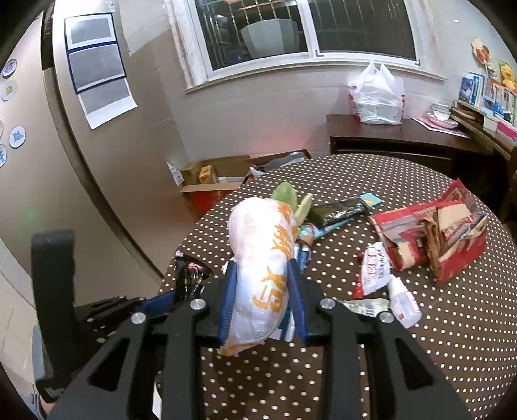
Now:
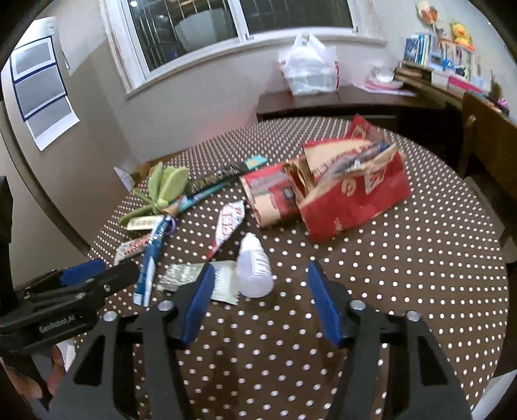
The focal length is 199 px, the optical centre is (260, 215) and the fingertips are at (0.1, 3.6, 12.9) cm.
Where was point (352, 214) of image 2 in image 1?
[456, 265]
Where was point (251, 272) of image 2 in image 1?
[412, 311]
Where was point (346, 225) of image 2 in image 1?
[452, 273]
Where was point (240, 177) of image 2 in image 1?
[369, 217]
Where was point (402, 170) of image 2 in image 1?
[485, 234]
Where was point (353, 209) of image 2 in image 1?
[457, 262]
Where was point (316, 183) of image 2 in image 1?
[446, 242]
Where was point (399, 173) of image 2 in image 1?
[483, 236]
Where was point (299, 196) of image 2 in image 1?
[433, 250]
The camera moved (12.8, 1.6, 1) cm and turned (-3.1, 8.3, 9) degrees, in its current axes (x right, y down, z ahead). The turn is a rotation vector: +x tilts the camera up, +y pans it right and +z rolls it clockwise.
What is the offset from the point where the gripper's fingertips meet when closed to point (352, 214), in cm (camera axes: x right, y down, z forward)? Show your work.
Match in image 1: (456, 265)
Lens distortion: too large to triangulate
Depth by eye ≈ 15.8 cm
Right of the camera ≈ 7.9 cm
Down from the camera ≈ -0.1 cm
From the fingertips = (right, down, depth) - fingertips = (7.9, -0.1, 15.8) - (0.1, 3.6, 12.9) = (7.8, -3.7, 2.9) cm
Between the fingers? no
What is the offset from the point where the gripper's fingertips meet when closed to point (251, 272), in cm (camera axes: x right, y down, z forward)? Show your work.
Match in image 1: (412, 311)
Lens distortion: too large to triangulate
Depth by eye ≈ 13.2 cm
Right of the camera ≈ -0.5 cm
Down from the camera ≈ 3.9 cm
From the fingertips = (right, down, depth) - fingertips = (-0.5, 3.9, 13.2) - (0.1, 3.6, 12.9) = (-0.6, 0.3, 0.3) cm
Between the fingers? yes
